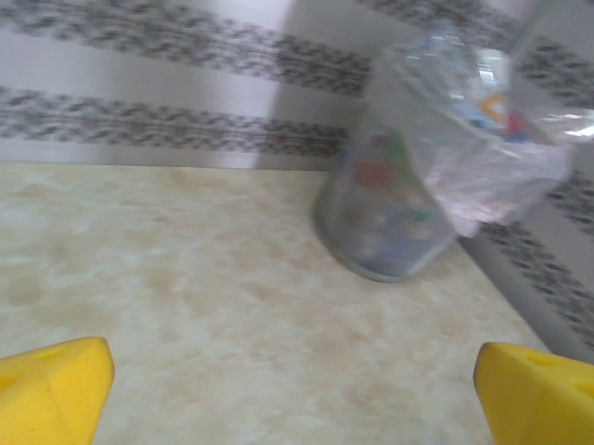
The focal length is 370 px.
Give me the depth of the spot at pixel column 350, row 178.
0.527 meters.

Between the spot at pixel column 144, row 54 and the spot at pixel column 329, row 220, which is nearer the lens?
The spot at pixel column 144, row 54.

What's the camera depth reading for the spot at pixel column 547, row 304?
0.681 meters.

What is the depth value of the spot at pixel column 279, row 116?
0.602 meters.

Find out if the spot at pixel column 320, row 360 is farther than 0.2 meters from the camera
Yes.

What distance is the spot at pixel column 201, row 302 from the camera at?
0.436 meters.

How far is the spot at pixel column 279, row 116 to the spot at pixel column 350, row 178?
0.170 meters.

